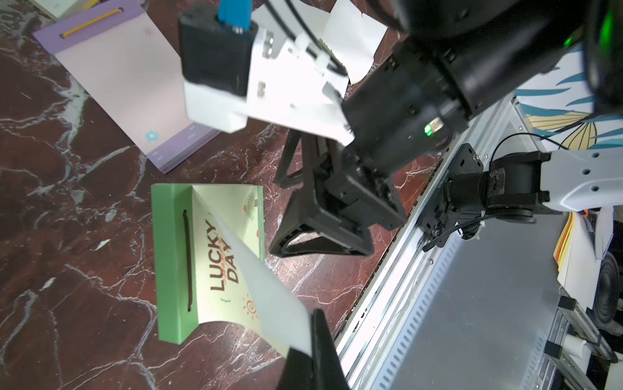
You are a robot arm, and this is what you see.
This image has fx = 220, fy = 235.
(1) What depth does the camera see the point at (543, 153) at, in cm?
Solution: 28.0
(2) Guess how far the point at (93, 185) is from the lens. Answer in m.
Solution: 0.220
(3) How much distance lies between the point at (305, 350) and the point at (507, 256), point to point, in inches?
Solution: 24.2
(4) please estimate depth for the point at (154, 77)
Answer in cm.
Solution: 23.4
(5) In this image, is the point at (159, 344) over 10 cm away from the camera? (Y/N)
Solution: Y
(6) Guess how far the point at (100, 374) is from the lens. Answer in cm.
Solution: 21.8
